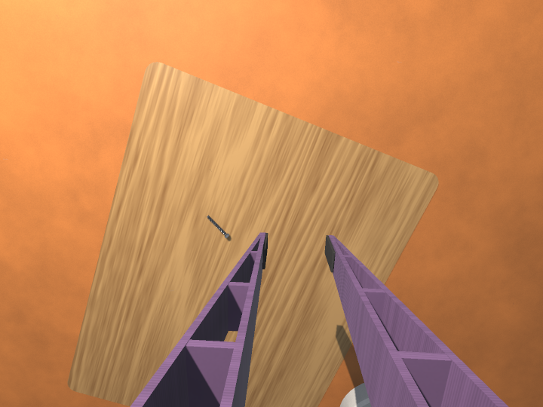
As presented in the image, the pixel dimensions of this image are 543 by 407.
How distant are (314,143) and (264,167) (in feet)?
0.160

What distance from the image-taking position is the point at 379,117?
0.791 ft

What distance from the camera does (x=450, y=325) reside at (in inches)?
11.68

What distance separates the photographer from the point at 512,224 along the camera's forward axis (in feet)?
0.879

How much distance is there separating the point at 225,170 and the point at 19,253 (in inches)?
8.41

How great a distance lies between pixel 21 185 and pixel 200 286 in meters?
0.184

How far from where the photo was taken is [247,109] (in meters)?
0.238

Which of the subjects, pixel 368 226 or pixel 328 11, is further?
pixel 368 226

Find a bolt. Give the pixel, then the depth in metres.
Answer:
(218, 227), 0.261 metres

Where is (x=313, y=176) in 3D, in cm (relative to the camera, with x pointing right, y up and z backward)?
(3.7, 2.4, -25.3)

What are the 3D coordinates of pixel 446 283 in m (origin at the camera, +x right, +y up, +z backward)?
(0.176, -0.080, -0.284)

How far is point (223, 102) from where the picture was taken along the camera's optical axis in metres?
0.236

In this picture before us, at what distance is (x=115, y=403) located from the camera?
1.046 ft

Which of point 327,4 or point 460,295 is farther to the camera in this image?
point 460,295

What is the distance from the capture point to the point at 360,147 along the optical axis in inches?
9.73

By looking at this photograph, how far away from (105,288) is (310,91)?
268 millimetres

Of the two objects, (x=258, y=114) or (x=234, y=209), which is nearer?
(x=258, y=114)

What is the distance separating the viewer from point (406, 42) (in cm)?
22.6
